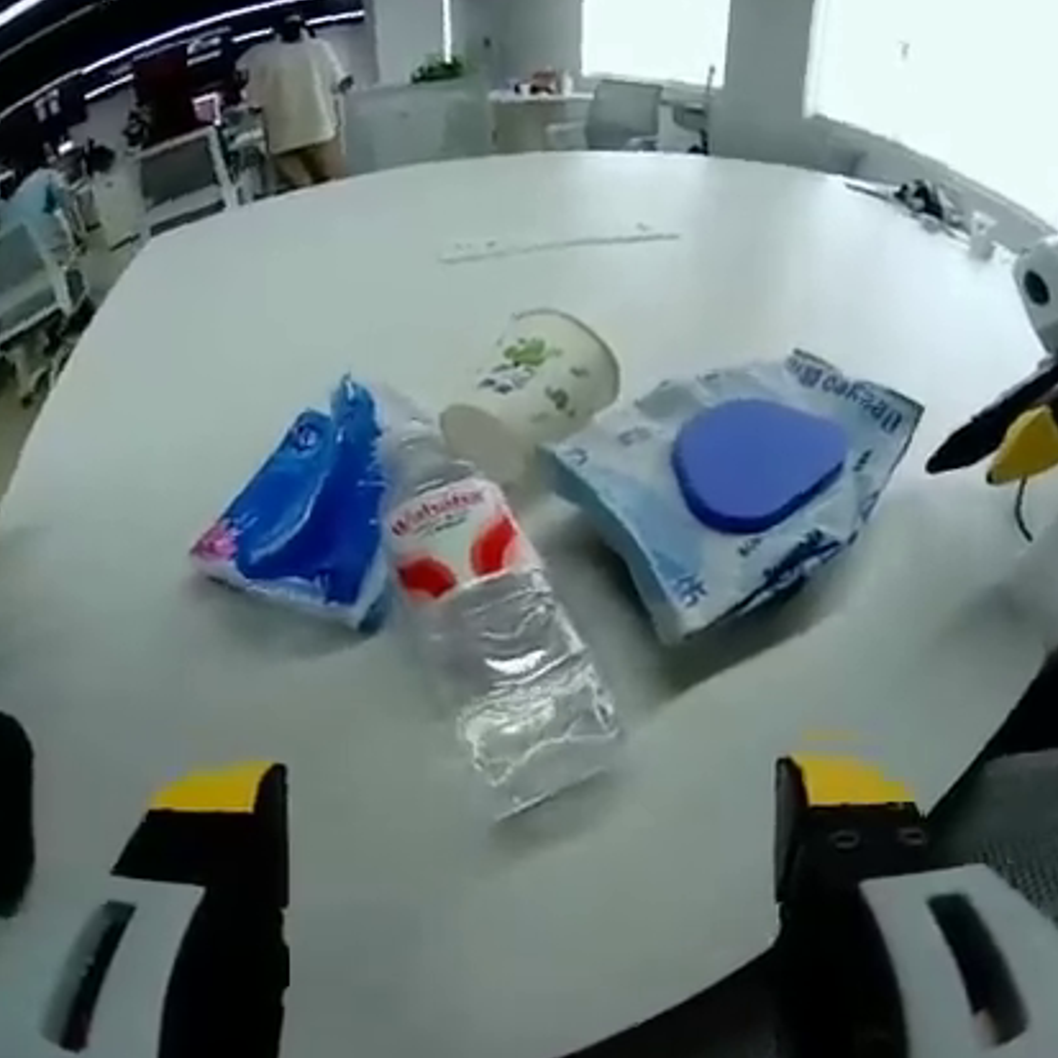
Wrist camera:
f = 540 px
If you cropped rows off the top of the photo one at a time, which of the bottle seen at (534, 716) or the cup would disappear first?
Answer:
The cup
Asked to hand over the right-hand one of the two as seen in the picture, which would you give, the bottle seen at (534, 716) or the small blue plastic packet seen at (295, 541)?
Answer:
The bottle
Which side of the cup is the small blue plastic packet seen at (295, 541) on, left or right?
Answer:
Left
